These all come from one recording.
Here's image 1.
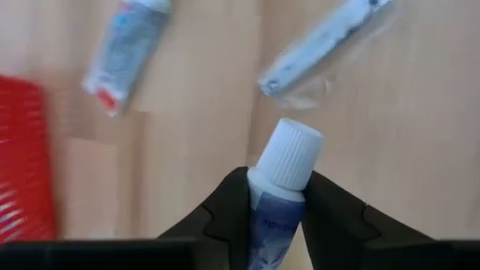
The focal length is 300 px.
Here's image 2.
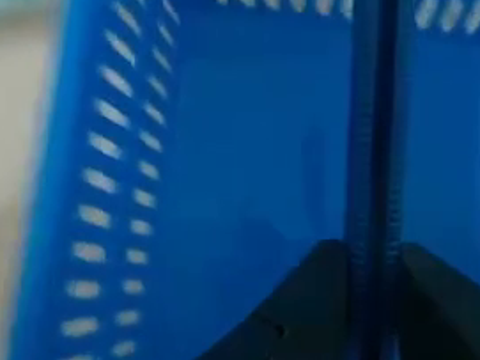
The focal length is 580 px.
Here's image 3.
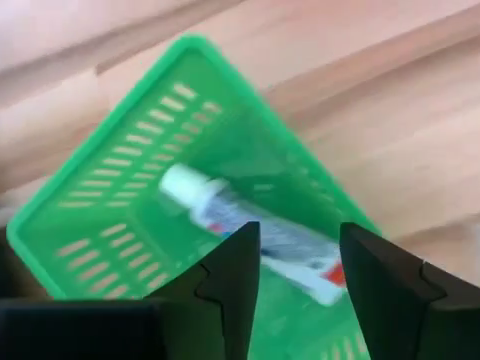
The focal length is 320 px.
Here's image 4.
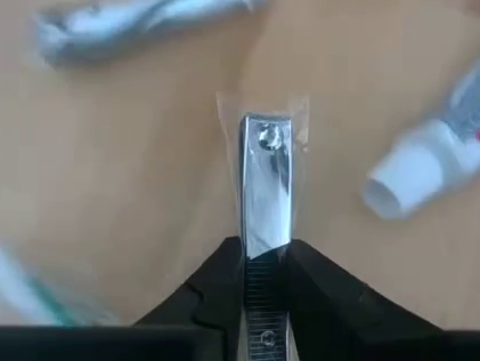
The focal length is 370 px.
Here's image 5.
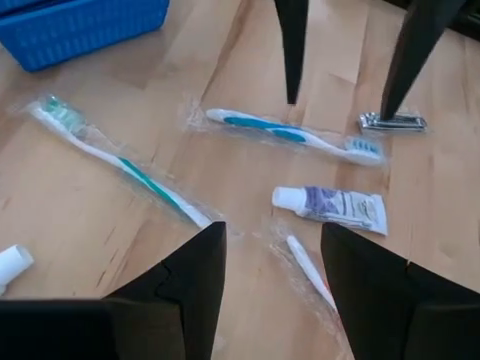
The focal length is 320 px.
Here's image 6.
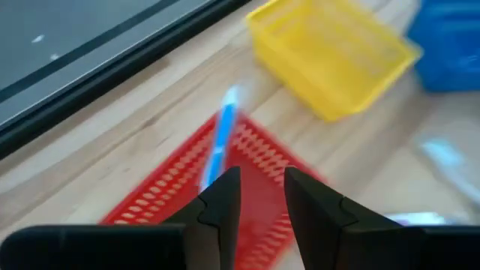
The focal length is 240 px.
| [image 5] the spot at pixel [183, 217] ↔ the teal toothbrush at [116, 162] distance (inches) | 2.5 |
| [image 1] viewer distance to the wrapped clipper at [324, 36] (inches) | 6.2 |
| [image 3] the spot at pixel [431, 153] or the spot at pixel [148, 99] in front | spot at pixel [148, 99] |
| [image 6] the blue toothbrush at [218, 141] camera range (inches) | 7.9 |
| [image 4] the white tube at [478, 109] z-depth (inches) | 4.5 |
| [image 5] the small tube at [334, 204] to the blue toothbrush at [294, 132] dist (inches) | 2.9 |
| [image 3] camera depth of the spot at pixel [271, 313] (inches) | 6.9 |
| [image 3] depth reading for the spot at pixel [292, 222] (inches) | 6.6 |
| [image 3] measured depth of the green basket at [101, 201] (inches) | 6.6 |
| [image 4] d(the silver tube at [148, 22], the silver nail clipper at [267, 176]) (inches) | 2.7 |
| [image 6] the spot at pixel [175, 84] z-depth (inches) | 11.3 |
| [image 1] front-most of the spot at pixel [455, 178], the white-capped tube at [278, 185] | white-capped tube at [278, 185] |
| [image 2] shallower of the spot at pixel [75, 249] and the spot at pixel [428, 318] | spot at pixel [428, 318] |
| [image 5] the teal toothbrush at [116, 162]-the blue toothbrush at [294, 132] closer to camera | teal toothbrush |
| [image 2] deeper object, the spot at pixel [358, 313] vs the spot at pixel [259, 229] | spot at pixel [259, 229] |
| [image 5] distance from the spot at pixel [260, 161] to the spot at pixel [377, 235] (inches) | 4.5 |
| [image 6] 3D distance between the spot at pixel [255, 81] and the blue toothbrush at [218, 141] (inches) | 4.8 |
